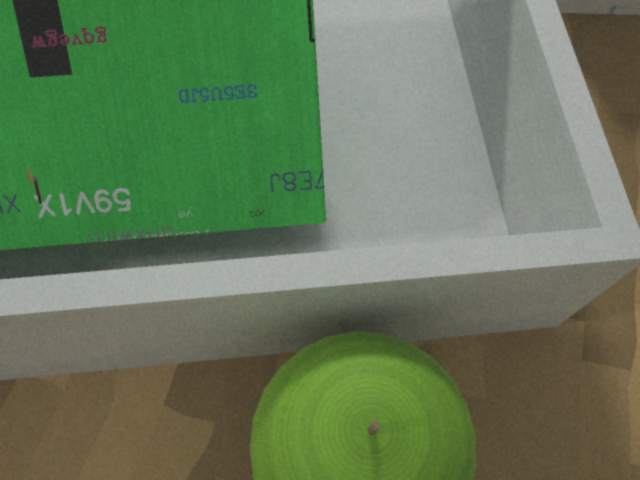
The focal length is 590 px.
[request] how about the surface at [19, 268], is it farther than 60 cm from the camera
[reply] No.
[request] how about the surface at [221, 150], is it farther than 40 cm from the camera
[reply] No.
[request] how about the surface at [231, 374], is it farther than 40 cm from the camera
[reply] No.
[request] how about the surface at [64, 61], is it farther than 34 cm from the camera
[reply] No.
